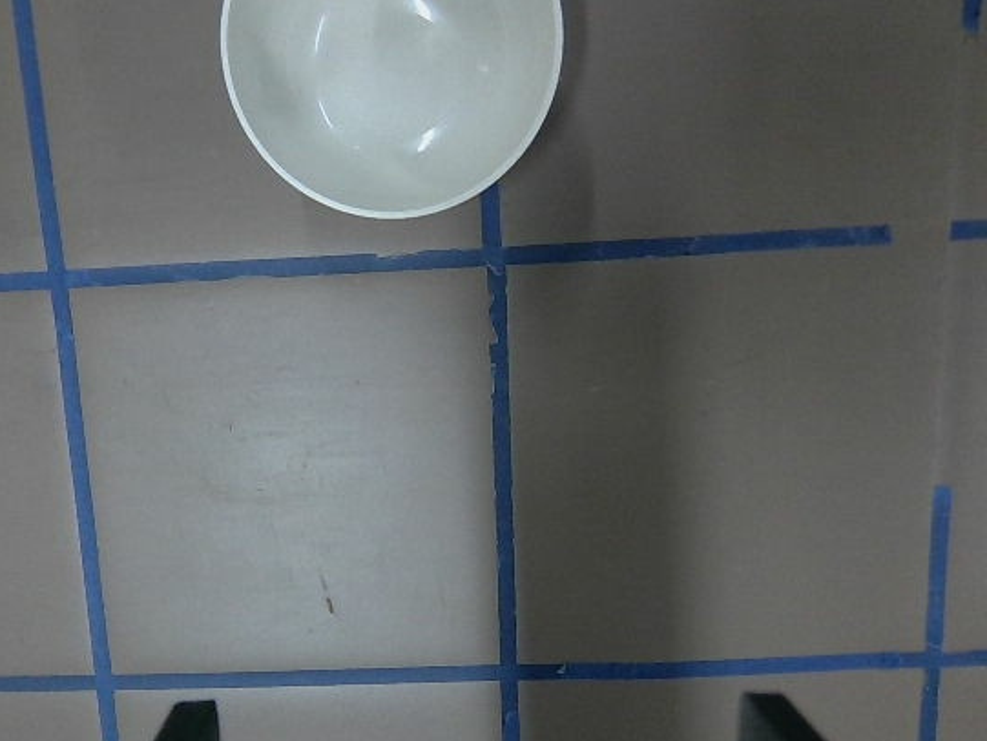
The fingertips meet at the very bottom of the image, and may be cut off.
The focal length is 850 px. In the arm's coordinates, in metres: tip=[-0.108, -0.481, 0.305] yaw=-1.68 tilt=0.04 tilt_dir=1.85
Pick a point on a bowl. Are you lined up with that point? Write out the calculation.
Bowl: at (389, 88)
Where the gripper would land: (456, 441)
Error right in the picture ≈ -0.032 m
Error up in the picture ≈ 0.187 m
Picture right, in the arm's axes = (cos(yaw), sin(yaw)) = (cos(-1.68), sin(-1.68)) = (-0.109, -0.994)
Picture up, in the arm's axes = (-sin(yaw), cos(yaw)) = (0.994, -0.109)
Move = error right · picture right + error up · picture up = -0.032 · (-0.109, -0.994) + 0.187 · (0.994, -0.109) = (0.189, 0.011) m
Target = tip + move = (-0.108, -0.481) + (0.189, 0.011) = (0.081, -0.470) m
Distance to move = √(0.189² + 0.011²) = 0.189 m
Lined up (within 0.02 m)? 0.189 ≥ 0.02, so no
